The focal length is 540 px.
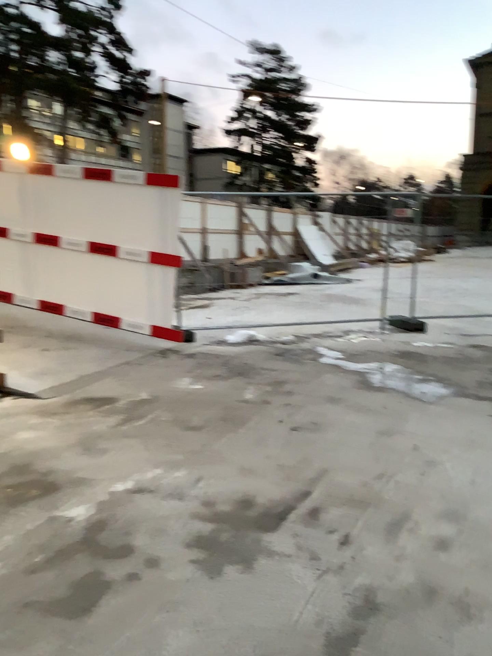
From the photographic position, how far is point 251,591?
2.23 m

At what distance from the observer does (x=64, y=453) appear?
3.56 meters

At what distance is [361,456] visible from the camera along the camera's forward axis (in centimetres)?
355

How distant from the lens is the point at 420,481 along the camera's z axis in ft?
10.5

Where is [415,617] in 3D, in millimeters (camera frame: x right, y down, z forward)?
(658, 1147, 2104)

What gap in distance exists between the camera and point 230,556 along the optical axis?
2479mm

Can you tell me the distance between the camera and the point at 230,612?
2111 millimetres

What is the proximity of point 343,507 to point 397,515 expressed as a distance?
278 mm

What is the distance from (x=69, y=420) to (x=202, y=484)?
1.50 meters

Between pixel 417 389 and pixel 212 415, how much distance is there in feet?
6.20

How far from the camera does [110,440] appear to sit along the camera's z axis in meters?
3.78

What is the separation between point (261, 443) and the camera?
3775 mm

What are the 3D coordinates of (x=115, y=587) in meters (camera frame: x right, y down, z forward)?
(-0.54, 1.10, 2.25)

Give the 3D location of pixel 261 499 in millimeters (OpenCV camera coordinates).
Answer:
(91, 987, 3002)

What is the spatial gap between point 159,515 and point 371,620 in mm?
1194

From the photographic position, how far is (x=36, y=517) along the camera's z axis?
2773 millimetres
